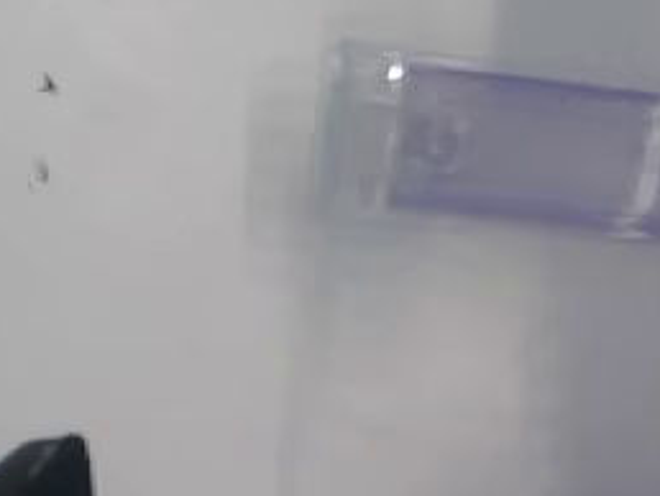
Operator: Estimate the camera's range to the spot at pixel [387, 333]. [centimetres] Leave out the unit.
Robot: 29.6
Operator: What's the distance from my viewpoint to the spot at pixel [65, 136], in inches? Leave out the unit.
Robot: 11.2
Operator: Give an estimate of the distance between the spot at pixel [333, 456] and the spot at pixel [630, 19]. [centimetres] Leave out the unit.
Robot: 12.4
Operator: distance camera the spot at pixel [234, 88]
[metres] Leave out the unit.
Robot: 0.281
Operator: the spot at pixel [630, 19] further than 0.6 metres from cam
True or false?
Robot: false
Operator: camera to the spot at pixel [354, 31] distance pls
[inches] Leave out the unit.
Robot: 10.9
